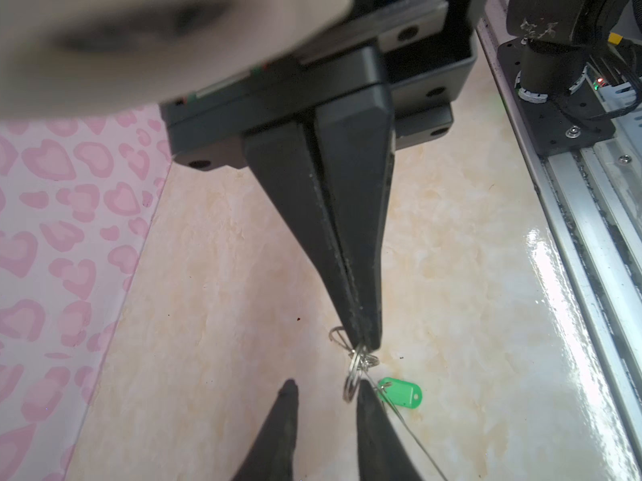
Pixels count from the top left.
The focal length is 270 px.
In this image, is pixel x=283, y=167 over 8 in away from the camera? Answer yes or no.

No.

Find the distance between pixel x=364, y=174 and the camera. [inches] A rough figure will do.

3

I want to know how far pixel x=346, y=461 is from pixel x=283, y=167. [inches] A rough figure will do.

12

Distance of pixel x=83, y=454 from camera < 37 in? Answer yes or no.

Yes.

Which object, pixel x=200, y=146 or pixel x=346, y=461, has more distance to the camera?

pixel x=346, y=461

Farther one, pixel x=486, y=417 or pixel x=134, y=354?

pixel x=134, y=354

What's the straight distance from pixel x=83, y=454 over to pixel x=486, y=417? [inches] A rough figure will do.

23

